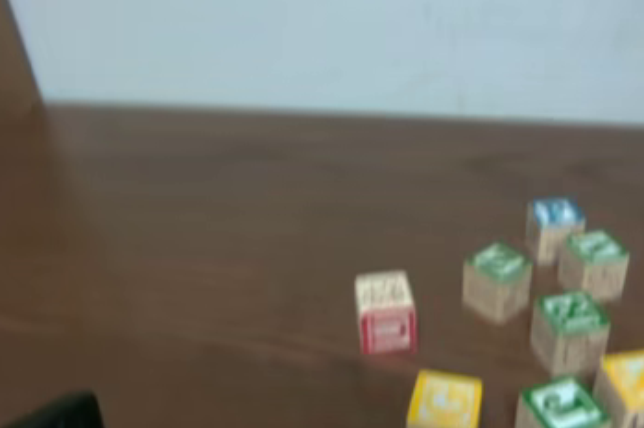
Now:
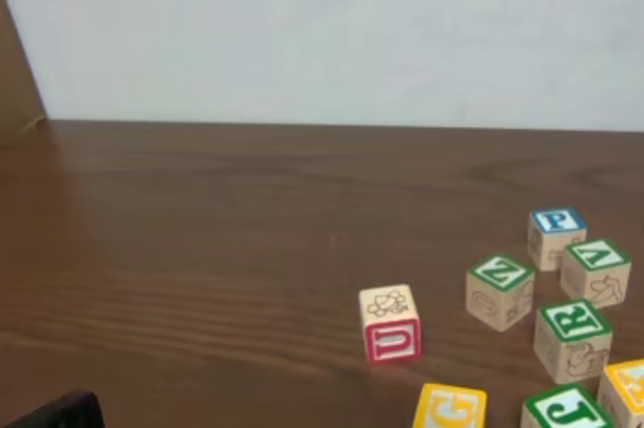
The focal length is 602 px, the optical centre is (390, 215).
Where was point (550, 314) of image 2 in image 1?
[548, 305]
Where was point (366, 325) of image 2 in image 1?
[361, 313]
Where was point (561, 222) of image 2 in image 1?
[560, 213]
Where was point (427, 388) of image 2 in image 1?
[422, 377]
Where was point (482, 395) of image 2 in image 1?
[478, 385]
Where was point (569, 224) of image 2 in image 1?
[568, 215]
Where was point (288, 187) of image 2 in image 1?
[285, 174]
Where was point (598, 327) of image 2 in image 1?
[596, 319]
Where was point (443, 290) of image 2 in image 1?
[440, 279]
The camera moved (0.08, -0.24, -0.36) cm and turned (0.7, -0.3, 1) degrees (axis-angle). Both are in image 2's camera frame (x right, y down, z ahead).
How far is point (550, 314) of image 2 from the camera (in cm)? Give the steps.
Match in image 1: (548, 305)
Lens distortion: small
Corrected for the turn = (548, 305) rotated by (-0.7, 0.3, -1) degrees = (553, 310)
Disparity in y = 310 - 314 = -4 px, too small to triangulate
Depth ≈ 32.1 cm
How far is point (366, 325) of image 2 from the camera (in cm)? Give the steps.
Match in image 1: (361, 313)
Lens distortion: small
Corrected for the turn = (361, 313) rotated by (-0.7, 0.3, -1) degrees = (366, 321)
Disparity in y = 321 - 325 = -4 px, too small to triangulate
Depth ≈ 32.3 cm
